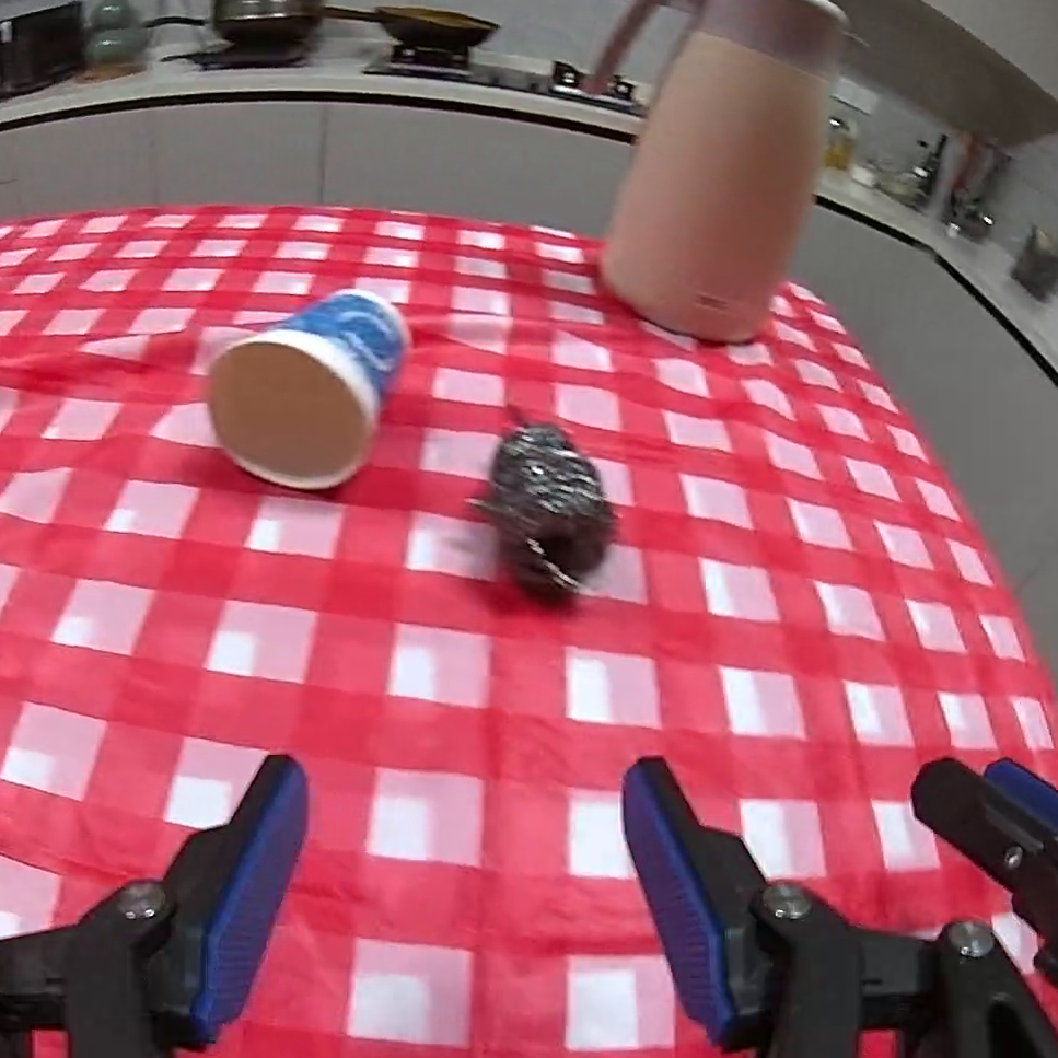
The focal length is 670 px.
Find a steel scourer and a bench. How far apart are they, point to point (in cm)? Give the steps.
Steel scourer: pixel (550, 501), depth ≈ 23.8 cm
Bench: pixel (433, 686), depth ≈ 23.1 cm
Gap in the image plane ≈ 7.8 cm
Depth gap = 23.8 − 23.1 = 0.7 cm
Straight-line distance = √(gap in the image plane² + depth gap²) = √(7.8² + 0.7²) = 7.8 cm
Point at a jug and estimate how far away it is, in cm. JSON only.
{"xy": [718, 172], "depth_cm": 32.6}
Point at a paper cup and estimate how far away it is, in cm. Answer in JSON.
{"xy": [311, 400], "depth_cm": 24.9}
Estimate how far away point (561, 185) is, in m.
1.39
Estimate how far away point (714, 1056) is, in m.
0.16
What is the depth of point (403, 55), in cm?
130.2
